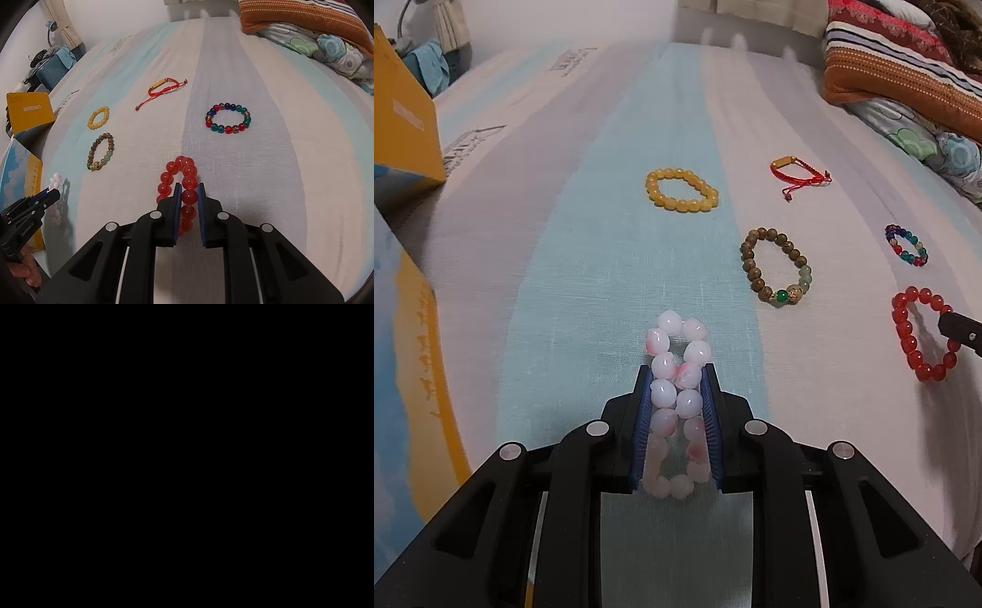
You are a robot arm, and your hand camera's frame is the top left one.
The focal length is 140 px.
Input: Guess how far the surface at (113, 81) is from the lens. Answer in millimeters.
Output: 347
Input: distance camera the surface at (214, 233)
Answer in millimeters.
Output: 65
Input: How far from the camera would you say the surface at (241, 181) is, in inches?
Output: 6
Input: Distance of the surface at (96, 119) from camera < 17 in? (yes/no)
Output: yes
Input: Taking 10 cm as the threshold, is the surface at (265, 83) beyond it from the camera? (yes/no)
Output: yes
